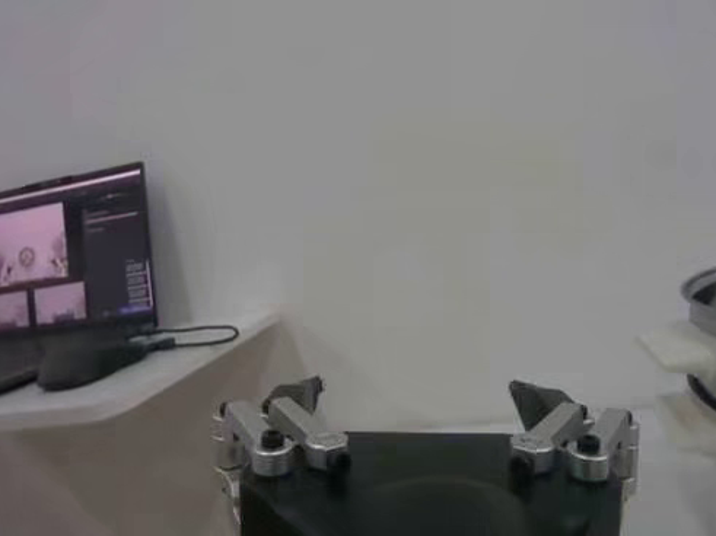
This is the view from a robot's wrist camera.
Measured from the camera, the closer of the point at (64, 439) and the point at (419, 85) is the point at (419, 85).
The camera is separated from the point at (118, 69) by 31.3 in.
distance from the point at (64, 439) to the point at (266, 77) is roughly 28.2 in
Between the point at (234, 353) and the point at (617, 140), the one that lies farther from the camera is the point at (234, 353).
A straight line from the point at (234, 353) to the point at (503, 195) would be 18.9 in long.
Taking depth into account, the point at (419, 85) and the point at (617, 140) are 10.9 in apart.
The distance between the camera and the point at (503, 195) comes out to 25.5 in.
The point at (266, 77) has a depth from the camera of 28.7 in.
